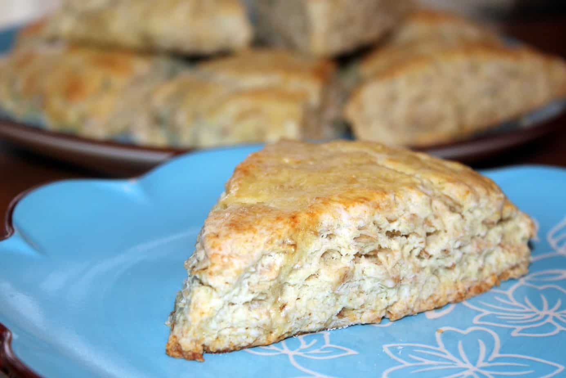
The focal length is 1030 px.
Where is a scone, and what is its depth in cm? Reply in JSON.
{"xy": [342, 246], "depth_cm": 27.1}
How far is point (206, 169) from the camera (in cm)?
35.7
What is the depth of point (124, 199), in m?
0.333
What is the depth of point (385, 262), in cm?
27.7
